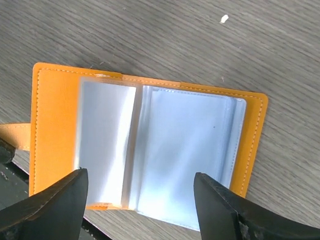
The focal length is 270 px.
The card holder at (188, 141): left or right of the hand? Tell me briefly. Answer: Right, judging by the image.
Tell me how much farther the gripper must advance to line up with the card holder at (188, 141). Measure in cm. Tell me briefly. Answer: Estimated 2.8 centimeters.
